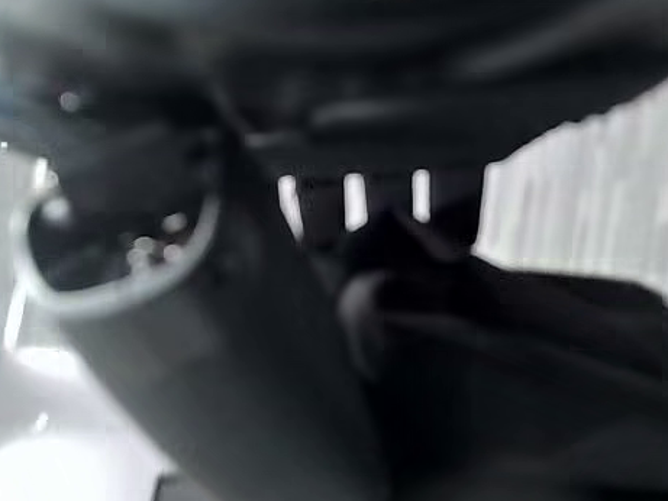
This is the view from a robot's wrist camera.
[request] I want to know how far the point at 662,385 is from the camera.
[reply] 84 mm.
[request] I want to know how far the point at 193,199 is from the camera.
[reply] 64 mm.
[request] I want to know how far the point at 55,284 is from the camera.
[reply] 64 mm.
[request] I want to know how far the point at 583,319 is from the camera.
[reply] 101 mm.
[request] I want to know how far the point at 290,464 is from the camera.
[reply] 75 mm.
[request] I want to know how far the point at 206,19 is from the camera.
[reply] 52 mm.
